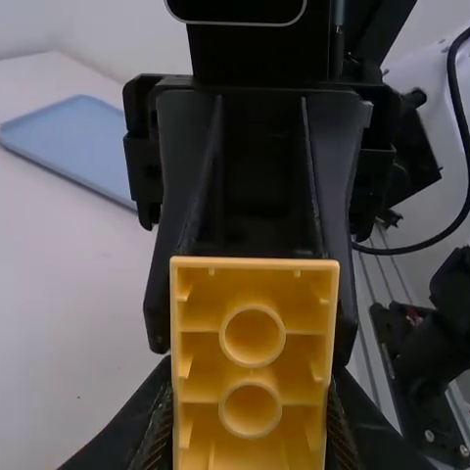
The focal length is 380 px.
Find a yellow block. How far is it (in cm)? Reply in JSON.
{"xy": [254, 366], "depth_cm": 7.5}
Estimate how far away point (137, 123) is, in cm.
14.6
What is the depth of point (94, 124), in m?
0.640
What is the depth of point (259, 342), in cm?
7.8
